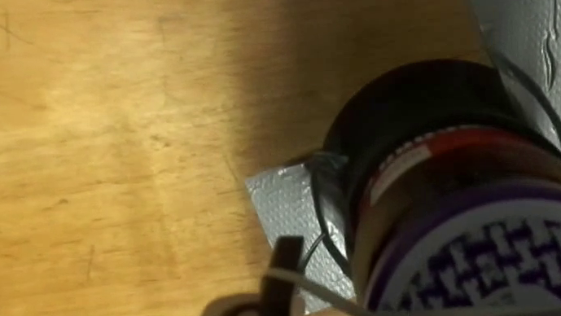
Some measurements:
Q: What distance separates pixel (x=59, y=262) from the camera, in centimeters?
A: 28.5 cm
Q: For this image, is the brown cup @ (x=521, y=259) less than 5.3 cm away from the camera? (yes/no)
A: no
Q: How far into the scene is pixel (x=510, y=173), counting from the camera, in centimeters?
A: 13.6 cm
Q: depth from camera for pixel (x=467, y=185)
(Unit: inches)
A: 5.3 in
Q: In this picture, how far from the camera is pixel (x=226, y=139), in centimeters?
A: 26.2 cm
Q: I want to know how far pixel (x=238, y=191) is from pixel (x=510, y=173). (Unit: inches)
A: 5.9 in
